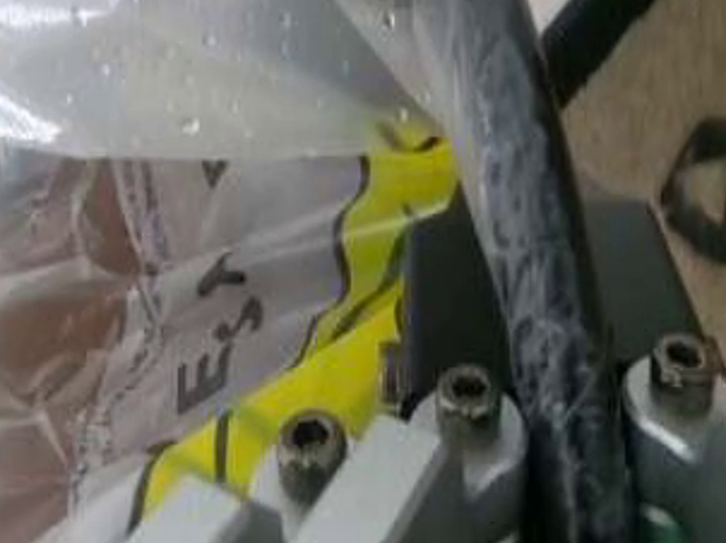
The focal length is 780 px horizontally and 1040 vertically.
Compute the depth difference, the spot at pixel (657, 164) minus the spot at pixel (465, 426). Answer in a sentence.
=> The depth gap between the spot at pixel (465, 426) and the farther spot at pixel (657, 164) is 379 mm.
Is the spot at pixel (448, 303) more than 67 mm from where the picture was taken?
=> yep
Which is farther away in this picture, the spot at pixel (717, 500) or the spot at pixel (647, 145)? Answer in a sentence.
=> Between the spot at pixel (717, 500) and the spot at pixel (647, 145), the more distant from the lens is the spot at pixel (647, 145).
